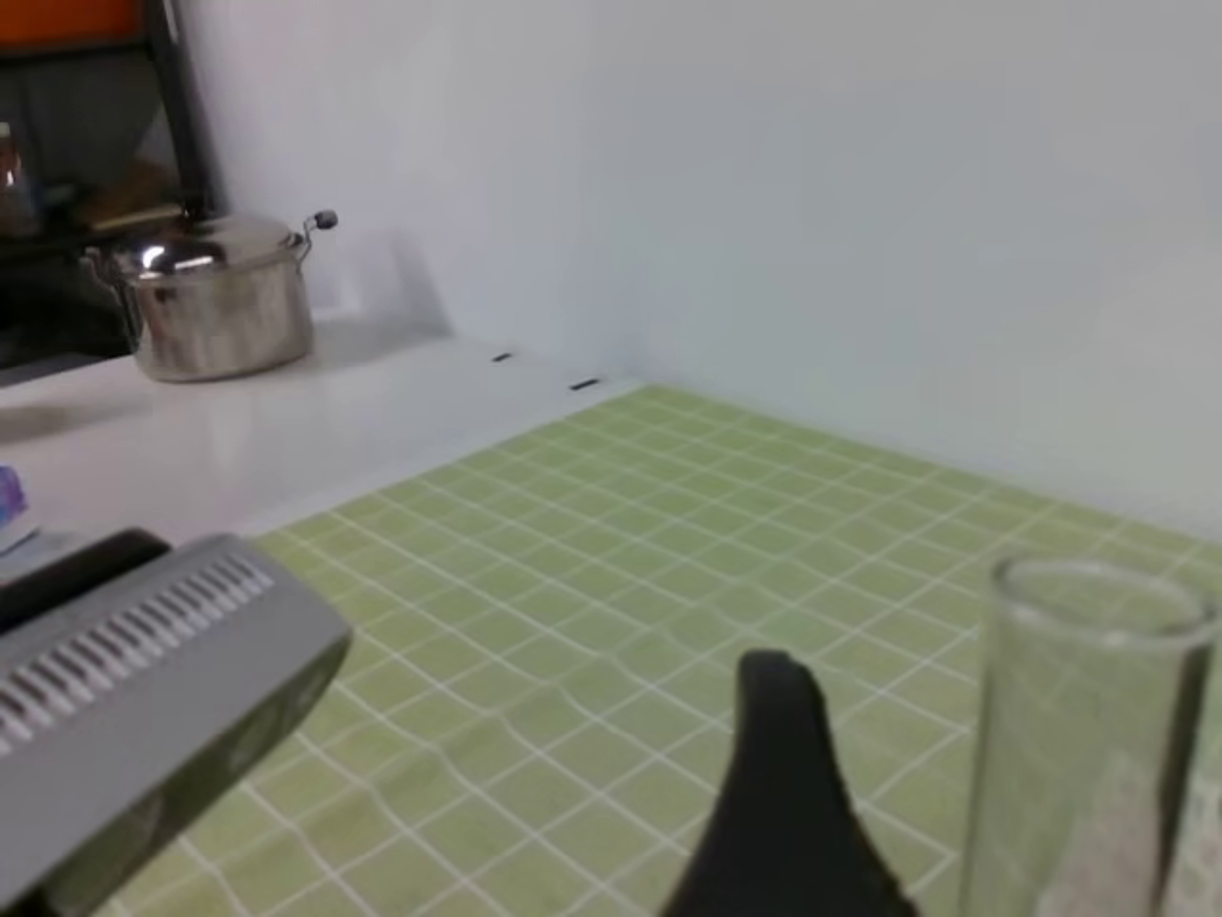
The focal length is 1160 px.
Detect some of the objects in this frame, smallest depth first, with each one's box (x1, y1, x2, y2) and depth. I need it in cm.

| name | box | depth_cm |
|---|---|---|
| green checkered tablecloth | [107, 388, 1222, 917] | 63.0 |
| silver metal pot | [90, 212, 338, 382] | 121.7 |

